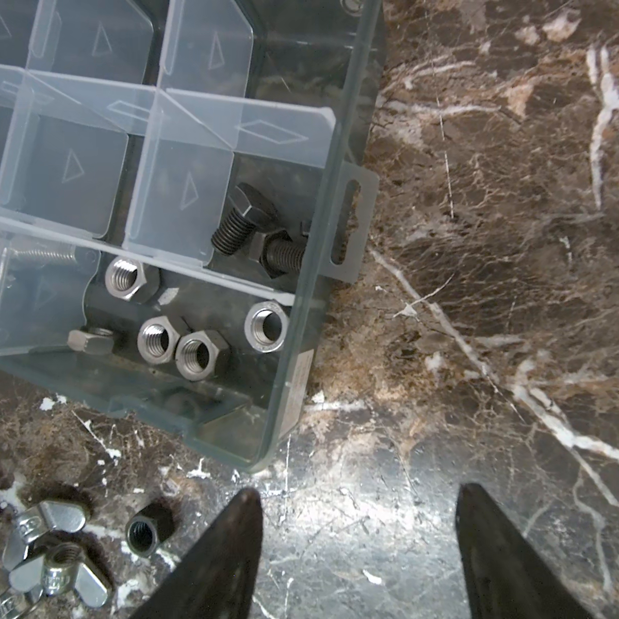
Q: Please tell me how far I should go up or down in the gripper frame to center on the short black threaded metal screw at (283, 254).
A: up: 0.035 m
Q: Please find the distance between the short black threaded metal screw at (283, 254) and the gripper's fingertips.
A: 0.104 m
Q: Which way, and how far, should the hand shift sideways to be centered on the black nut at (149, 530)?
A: left: 0.118 m
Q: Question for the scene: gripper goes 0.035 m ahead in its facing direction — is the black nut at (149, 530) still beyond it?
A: yes
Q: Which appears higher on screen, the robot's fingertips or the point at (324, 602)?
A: the robot's fingertips
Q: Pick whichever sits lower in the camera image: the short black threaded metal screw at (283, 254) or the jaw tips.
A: the jaw tips
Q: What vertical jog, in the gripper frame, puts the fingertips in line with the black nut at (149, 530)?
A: down: 0.106 m
